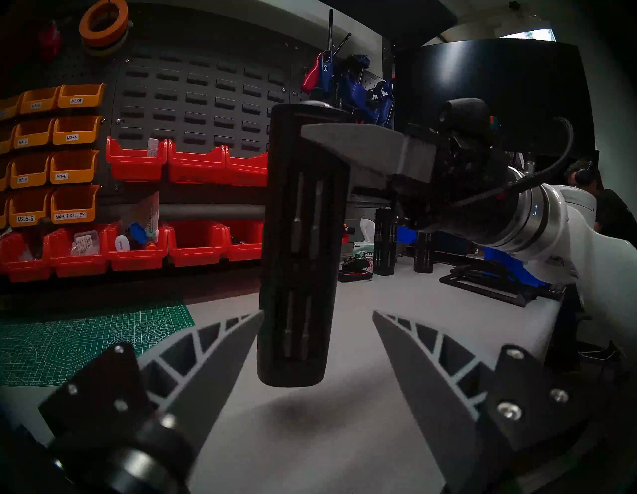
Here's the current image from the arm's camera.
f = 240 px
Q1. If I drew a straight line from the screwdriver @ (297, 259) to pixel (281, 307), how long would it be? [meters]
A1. 0.037 m.

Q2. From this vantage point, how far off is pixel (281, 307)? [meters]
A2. 0.169 m.

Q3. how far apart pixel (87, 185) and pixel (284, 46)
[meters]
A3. 0.652 m.

